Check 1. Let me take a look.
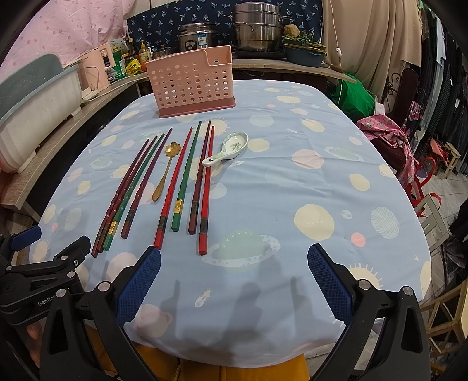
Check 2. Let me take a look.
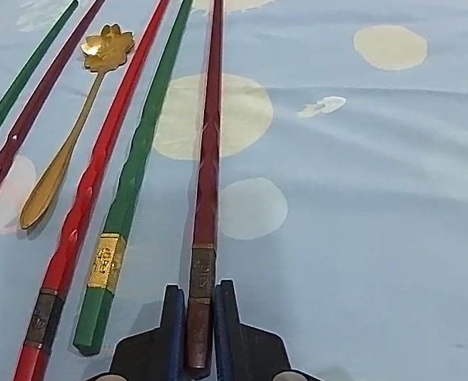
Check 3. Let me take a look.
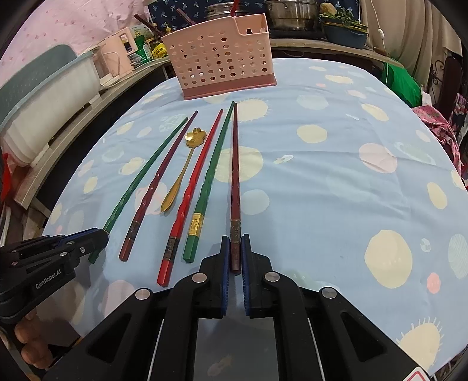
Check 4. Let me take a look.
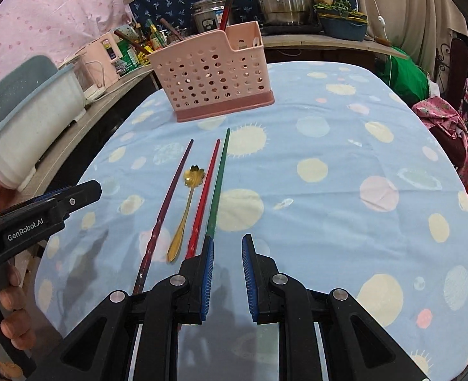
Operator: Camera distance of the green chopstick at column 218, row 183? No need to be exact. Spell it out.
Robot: twenty-three centimetres
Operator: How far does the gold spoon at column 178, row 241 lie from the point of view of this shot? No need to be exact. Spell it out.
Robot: nineteen centimetres
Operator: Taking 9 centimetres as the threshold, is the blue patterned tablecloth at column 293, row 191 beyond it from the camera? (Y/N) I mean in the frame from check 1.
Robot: Y
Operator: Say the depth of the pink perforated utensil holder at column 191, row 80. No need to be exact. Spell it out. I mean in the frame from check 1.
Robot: thirty-two centimetres
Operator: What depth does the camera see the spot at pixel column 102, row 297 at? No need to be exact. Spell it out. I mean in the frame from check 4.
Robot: sixteen centimetres
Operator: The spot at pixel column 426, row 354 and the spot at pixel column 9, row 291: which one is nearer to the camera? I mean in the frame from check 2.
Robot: the spot at pixel column 426, row 354
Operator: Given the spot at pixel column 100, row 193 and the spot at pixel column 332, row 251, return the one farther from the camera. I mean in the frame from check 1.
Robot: the spot at pixel column 100, row 193
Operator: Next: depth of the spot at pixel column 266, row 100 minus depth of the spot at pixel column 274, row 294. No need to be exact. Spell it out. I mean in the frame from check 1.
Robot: twenty-five centimetres
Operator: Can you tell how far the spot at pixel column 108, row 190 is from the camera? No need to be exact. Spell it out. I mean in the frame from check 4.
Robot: twenty-eight centimetres
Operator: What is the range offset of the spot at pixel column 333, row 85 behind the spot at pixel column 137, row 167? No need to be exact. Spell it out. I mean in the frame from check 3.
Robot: five centimetres
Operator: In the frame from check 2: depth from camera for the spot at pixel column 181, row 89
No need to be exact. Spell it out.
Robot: nineteen centimetres
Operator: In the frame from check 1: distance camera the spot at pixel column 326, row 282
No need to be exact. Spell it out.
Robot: eight centimetres
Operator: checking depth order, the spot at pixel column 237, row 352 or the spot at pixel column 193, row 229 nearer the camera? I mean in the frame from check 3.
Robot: the spot at pixel column 237, row 352
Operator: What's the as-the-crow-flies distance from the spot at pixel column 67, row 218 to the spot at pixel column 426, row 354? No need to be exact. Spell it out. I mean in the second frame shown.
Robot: twelve centimetres
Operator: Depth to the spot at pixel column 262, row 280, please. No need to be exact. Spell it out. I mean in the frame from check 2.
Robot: thirteen centimetres
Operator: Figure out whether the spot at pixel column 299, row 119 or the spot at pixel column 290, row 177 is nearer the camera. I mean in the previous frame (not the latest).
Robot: the spot at pixel column 290, row 177
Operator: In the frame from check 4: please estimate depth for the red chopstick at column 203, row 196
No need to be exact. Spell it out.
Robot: twenty-two centimetres
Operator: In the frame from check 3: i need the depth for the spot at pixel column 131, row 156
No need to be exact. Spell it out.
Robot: twenty-four centimetres
